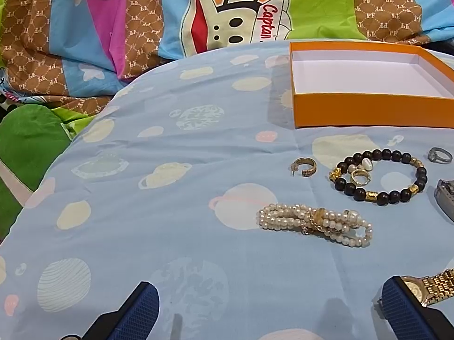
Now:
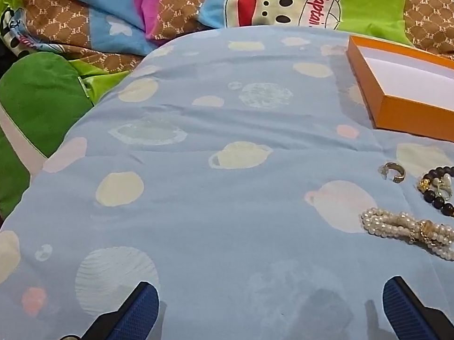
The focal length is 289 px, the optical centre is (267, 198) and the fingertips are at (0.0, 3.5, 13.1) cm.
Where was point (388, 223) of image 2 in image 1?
[281, 216]
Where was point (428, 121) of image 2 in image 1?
[353, 109]
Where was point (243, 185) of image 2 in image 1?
[161, 200]
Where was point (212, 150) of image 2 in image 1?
[144, 174]
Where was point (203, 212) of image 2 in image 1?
[127, 226]
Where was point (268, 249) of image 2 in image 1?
[169, 250]
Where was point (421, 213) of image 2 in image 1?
[326, 203]
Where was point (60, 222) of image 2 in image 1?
[32, 245]
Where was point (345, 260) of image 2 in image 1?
[234, 254]
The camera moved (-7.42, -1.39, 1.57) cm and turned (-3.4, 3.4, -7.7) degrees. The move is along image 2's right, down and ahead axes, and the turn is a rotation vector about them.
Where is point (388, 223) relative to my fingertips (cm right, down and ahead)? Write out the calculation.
Match in image 1: (281, 216)
Lens distortion: small
With the camera's turn undone = (281, 216) rotated by (3.4, -3.4, 7.7) degrees = (262, 199)
Parallax in x = 262 - 388 = -126 px
Pixels from centre = 262 - 267 = -5 px
Depth = (focal length * move right - pixels from centre * move ahead) / parallax = (289 * (-7.42) - (-5) * 1.57) / (-126) = (-2144.38 - (-7.85)) / (-126) = -2136.53 / (-126) = 17.0 cm
Right of the camera: about 7.5 cm
Down from the camera: about 1.5 cm
From the fingertips = (right, down, depth) - fingertips = (7.5, 1.5, 17.0) - (0.0, 3.5, 13.1) = (7.5, -2.0, 3.9) cm
Is that point where the fingertips would close? no
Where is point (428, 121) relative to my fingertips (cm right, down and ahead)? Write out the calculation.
Match in image 1: (353, 109)
Lens distortion: too large to triangulate
Estimated depth: about 22.0 cm
Right of the camera: about 14.2 cm
Down from the camera: about -6.8 cm
From the fingertips = (right, down, depth) - fingertips = (14.2, -6.8, 22.0) - (0.0, 3.5, 13.1) = (14.2, -10.3, 8.9) cm
Is that point where the fingertips would close? no
